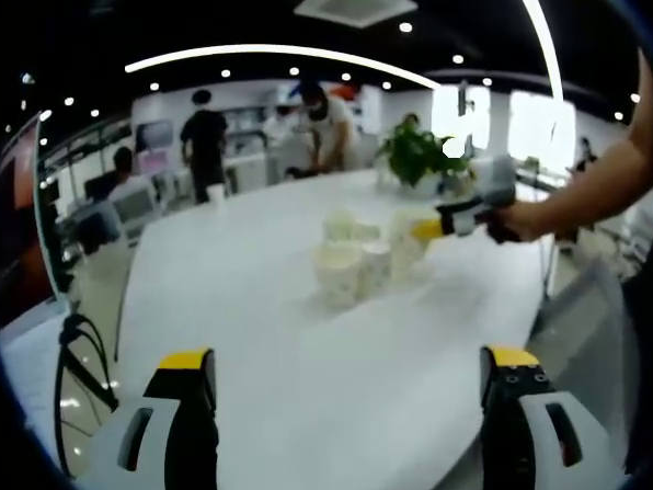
**Camera-to-spot at pixel <488, 333> range? A rough figure will do.**
11 inches

**Depth of the spot at pixel <290, 207> from the viewer? A rough figure will do.**
33 inches

**Measure the spot at pixel <353, 355> to the spot at pixel <267, 400>, straight line. A rough figure will do.**
5 inches

**How far apart, point to point, are the spot at pixel <397, 428> and the spot at pixel <194, 116>? A rough figure will do.**
113 inches

**Can you tell how far the spot at pixel <428, 136> is from the camera? A rough figure will do.**
31 inches

